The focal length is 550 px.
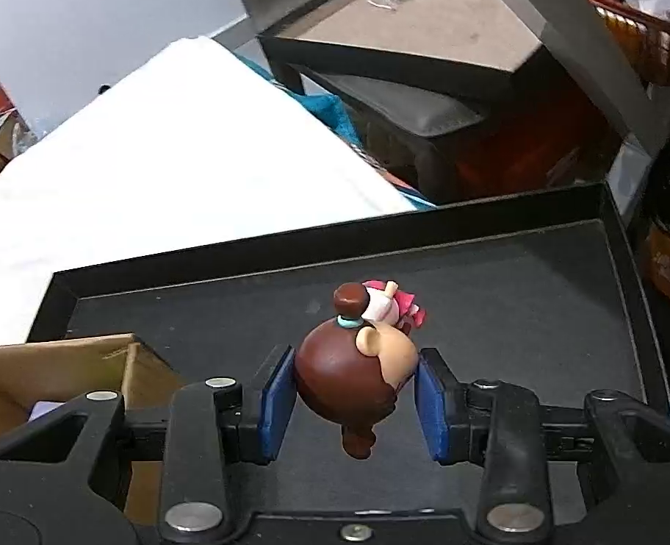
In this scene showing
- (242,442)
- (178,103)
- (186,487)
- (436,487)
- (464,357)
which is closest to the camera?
(186,487)

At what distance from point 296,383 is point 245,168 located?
36.4cm

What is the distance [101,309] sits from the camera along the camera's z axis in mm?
408

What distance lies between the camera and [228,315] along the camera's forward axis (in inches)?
14.38

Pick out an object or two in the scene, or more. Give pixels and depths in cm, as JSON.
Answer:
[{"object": "black tray", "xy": [524, 323], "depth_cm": 29.5}, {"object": "doll", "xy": [352, 379], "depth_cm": 12.2}]

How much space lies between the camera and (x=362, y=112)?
52.4 cm

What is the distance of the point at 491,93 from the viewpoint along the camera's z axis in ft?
1.401

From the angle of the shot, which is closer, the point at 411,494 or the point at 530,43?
the point at 411,494

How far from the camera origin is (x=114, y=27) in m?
1.415

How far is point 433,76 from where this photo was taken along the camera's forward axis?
0.459 meters

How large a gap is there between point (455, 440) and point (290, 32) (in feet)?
2.037

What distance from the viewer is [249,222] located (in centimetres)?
42.3

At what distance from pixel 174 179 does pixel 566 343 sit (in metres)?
0.370

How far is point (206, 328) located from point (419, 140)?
0.799 feet

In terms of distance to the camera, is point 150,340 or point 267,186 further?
point 267,186

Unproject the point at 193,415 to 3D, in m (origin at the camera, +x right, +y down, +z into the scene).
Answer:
(-0.023, 0.024, 0.085)

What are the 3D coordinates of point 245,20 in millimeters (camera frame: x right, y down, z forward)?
(-296, -802, 1610)

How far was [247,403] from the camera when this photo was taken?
10.2 centimetres
